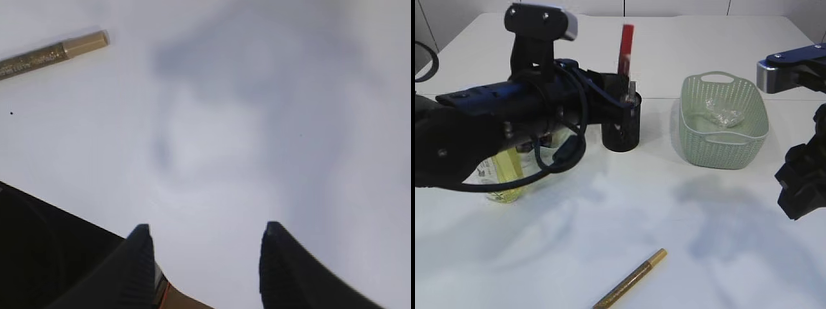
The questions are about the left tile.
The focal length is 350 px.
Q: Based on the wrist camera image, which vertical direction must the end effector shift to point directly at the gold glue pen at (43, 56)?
up
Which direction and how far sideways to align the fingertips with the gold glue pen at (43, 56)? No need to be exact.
left by 12 centimeters
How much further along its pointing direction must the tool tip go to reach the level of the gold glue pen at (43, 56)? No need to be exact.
19 centimeters
